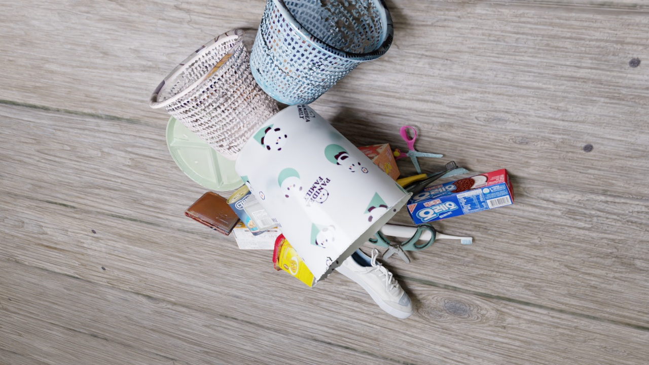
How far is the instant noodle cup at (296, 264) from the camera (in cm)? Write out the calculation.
Edges: (275, 240), (311, 286)
Actual span ≈ 14.3 cm
Span in pixels = √((311 - 275)² + (286 - 240)²) = 58 px
Focal length ≈ 470 px
Depth = focal length × actual span / span in pixels = 470 × 14.3 / 58 = 115.9 cm
